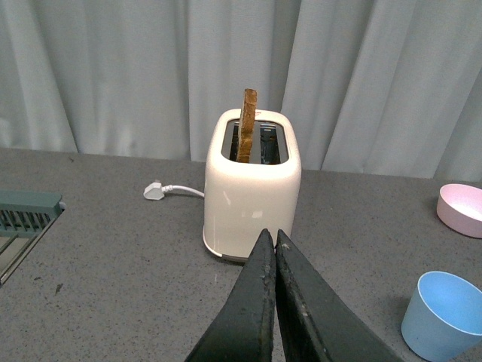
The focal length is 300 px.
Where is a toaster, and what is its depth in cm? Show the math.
Pixel: (250, 197)
Edges: (205, 183), (298, 188)
Size in the image = √((298 − 205)² + (188 − 183)²) = 93 px
Real size ≈ 12.1 cm
Distance from the camera = focal length × real size ÷ size in the image = 300 × 12.1 ÷ 93 = 39.0 cm
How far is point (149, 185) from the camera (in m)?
0.570
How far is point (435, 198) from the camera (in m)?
0.633
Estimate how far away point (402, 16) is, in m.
0.507
